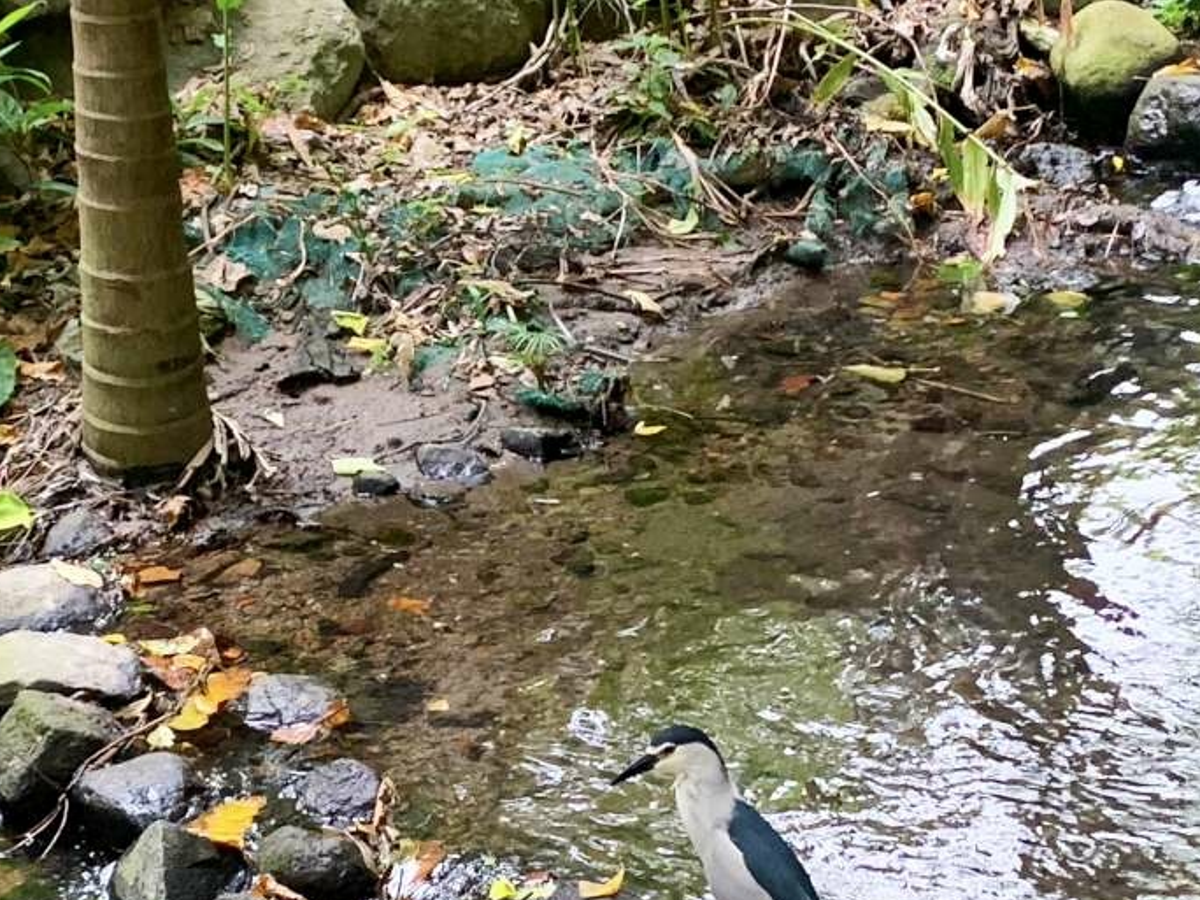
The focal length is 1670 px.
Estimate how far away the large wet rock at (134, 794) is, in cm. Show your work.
Endpoints: (76, 825), (191, 765)
Actual span ≈ 34.1 cm
Span in pixels = sqrt((191 - 76)^2 + (825 - 765)^2) = 130 px
Distance = focal length * actual span / span in pixels = 1670 * 34.1 / 130 = 438.1 cm
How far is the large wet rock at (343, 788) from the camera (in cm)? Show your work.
Endpoints: (294, 792), (380, 792)
Actual span ≈ 22.5 cm
Span in pixels = 380 - 294 = 86 px
Distance = focal length * actual span / span in pixels = 1670 * 22.5 / 86 = 436.9 cm
